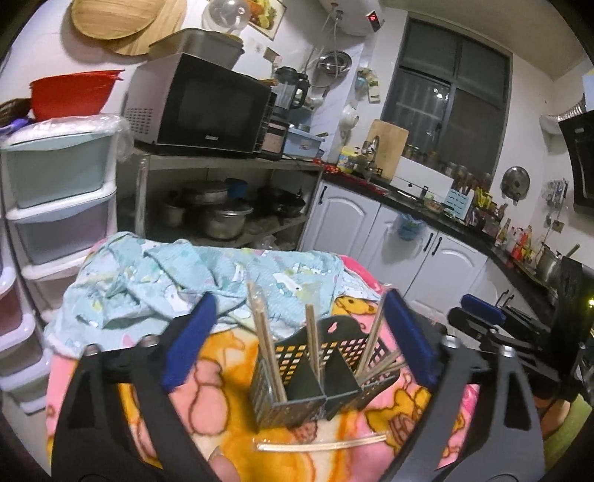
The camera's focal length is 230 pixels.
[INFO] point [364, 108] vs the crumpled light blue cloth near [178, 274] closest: The crumpled light blue cloth near [178, 274].
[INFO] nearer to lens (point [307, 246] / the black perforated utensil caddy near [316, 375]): The black perforated utensil caddy near [316, 375].
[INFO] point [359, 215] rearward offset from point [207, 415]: 122 centimeters.
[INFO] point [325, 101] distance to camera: 158 centimeters.
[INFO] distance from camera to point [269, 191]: 148 centimeters.
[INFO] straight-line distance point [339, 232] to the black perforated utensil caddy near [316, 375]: 134 centimeters.
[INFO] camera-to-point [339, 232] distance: 152 centimeters.
